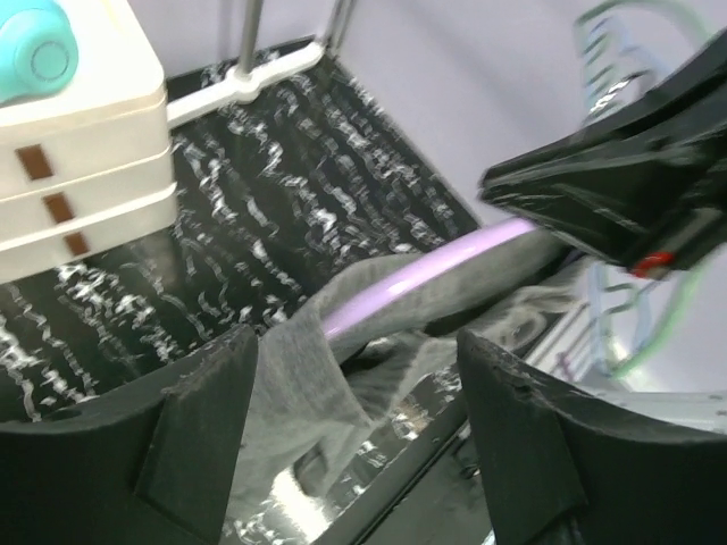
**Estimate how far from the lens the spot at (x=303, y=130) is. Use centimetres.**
79.0 centimetres.

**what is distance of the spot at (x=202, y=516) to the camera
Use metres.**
0.106 metres.

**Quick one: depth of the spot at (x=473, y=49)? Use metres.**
0.733 metres.

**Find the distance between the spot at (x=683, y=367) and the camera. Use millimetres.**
760 millimetres.

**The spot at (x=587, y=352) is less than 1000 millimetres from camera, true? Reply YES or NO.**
YES.

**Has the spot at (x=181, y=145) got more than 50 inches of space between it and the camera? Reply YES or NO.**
NO.

